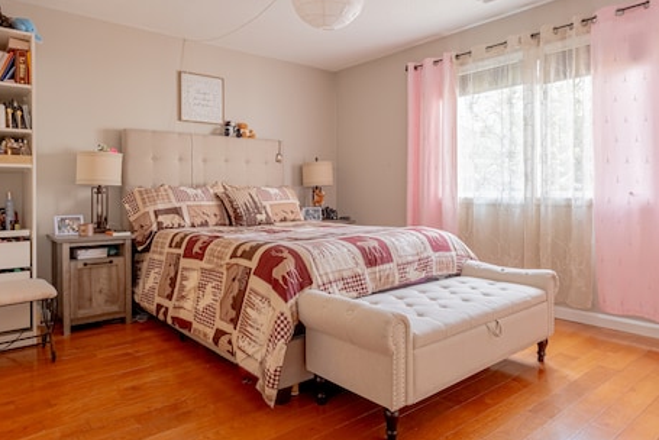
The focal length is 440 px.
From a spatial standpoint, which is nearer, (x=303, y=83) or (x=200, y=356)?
(x=200, y=356)

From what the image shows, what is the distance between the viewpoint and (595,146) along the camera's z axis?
10.7 feet

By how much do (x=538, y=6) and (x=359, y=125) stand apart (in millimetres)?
2048

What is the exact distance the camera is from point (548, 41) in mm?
3493

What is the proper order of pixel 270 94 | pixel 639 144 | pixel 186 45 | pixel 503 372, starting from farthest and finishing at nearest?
pixel 270 94 → pixel 186 45 → pixel 639 144 → pixel 503 372

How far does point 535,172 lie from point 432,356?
2.27 m

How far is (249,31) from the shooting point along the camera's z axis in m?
3.77

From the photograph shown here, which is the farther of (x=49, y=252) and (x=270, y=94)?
(x=270, y=94)

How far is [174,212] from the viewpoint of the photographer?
10.7 feet

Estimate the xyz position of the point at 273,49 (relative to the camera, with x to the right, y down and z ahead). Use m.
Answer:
(-0.59, -1.75, 4.33)

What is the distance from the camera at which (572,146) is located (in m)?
3.42

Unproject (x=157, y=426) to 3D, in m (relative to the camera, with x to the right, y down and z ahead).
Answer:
(-0.73, 0.86, 1.81)

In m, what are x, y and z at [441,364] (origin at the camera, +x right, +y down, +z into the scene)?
(0.45, 0.60, 1.95)

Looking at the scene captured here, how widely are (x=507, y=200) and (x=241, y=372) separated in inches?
102

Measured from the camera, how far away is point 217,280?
2.44m

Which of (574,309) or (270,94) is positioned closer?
(574,309)

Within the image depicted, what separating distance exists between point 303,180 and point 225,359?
101 inches

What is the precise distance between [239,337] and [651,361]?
7.71 feet

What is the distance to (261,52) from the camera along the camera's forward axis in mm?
4397

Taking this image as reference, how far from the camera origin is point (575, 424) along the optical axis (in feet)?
6.66

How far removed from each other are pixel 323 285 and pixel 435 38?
10.2 feet

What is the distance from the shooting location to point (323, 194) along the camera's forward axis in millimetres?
5102

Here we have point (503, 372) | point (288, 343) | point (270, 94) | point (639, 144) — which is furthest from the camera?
point (270, 94)
